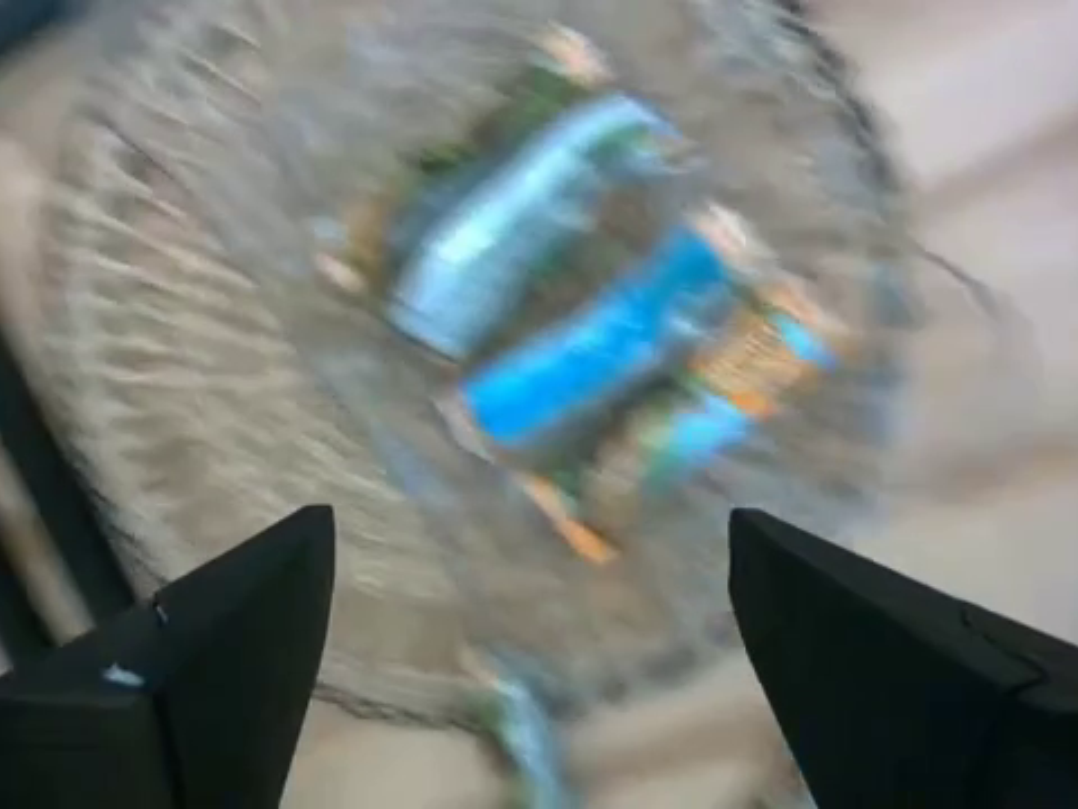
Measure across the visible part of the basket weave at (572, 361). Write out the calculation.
Physical span ~ 37.7 cm
Opposite edges: (52, 361), (894, 361)
Span in the image = 894 - 52 = 842 px
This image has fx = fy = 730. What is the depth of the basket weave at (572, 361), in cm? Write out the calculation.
Distance from the camera = focal length * physical span / span in the image = 730 * 37.7 / 842 = 32.7 cm
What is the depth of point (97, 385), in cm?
34.6
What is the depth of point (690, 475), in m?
0.309
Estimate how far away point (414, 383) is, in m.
0.320
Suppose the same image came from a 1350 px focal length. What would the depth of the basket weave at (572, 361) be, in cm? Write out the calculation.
Distance from the camera = focal length * physical span / span in the image = 1350 * 37.7 / 842 = 60.4 cm
